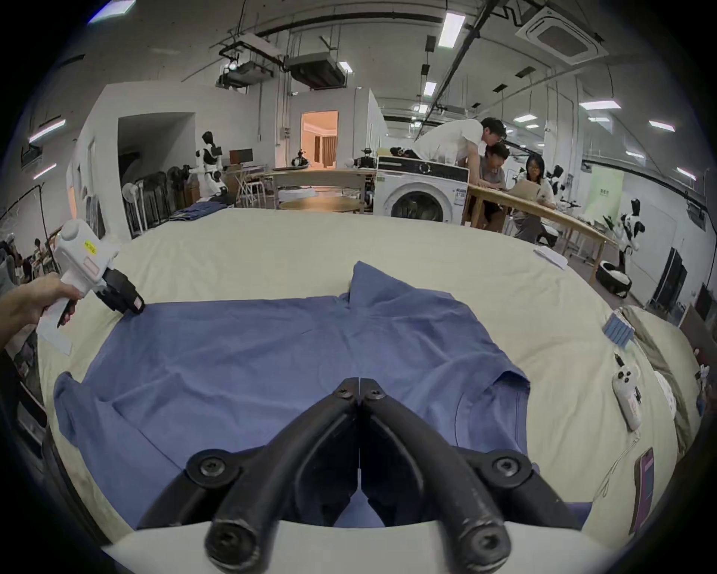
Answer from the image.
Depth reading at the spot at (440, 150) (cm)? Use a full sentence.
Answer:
The spot at (440, 150) appears at a camera distance of 139.9 centimetres.
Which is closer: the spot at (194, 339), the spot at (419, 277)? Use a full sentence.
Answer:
Of the spot at (419, 277) and the spot at (194, 339), the one nearer the lens is the spot at (194, 339).
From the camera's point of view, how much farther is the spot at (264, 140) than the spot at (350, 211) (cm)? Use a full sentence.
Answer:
The extra depth of the spot at (264, 140) over the spot at (350, 211) is 303.0 centimetres.
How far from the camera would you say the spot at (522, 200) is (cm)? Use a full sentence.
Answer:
The image puts the spot at (522, 200) at a depth of 109.0 centimetres.
